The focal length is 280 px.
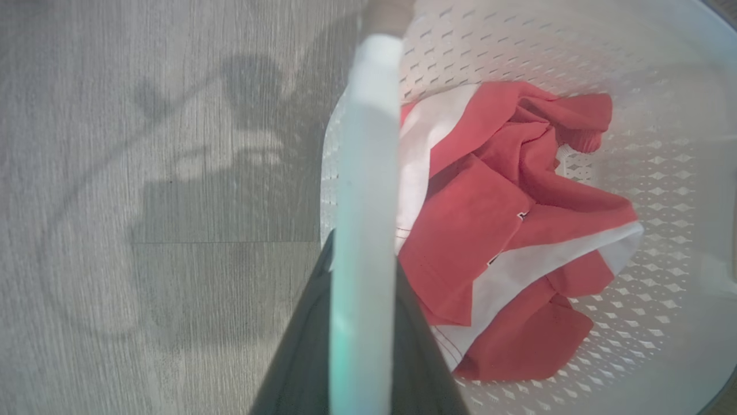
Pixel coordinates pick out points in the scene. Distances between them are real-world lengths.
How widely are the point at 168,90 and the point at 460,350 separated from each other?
0.854 ft

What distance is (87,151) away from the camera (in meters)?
0.183

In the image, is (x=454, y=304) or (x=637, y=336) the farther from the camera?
(x=637, y=336)

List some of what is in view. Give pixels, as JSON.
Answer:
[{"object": "handle", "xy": [368, 144]}]

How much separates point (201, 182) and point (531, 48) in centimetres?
23.7

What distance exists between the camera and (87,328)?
0.647 feet

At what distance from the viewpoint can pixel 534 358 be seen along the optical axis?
0.190m

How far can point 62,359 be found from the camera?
19.5 cm

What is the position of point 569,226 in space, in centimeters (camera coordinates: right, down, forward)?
(11.5, 1.6, 16.0)

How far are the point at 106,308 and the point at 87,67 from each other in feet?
0.554

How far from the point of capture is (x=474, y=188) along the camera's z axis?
17.2 centimetres

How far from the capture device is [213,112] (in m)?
0.202

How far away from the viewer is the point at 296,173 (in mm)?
225

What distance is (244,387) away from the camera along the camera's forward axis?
0.241 meters

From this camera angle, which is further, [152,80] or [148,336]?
[148,336]

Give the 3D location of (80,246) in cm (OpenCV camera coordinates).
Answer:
(-20.2, 3.3, 18.9)

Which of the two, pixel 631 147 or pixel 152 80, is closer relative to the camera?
pixel 152 80
